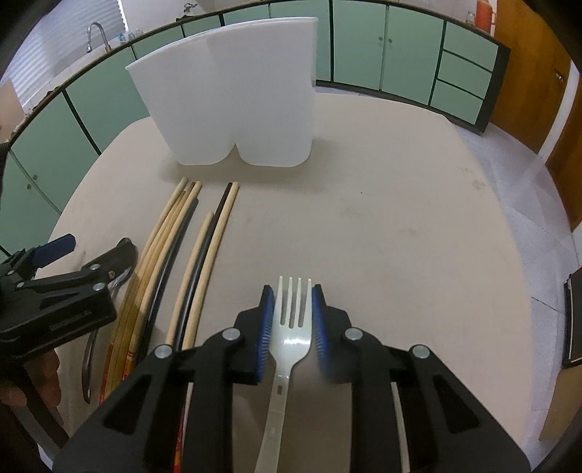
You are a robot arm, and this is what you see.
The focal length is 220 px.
What's the range from the camera to the spot at pixel (426, 88)?
A) 8842 mm
B) 2115 mm
C) 1035 mm
D) 4325 mm
=> C) 1035 mm
The spot at pixel (413, 148) is further than the spot at pixel (427, 334) by how much?
A) 86 mm
B) 42 mm
C) 174 mm
D) 355 mm
=> A) 86 mm
Which is more close to camera, the spot at pixel (234, 66) or the spot at pixel (448, 157)?
A) the spot at pixel (448, 157)
B) the spot at pixel (234, 66)
=> B) the spot at pixel (234, 66)
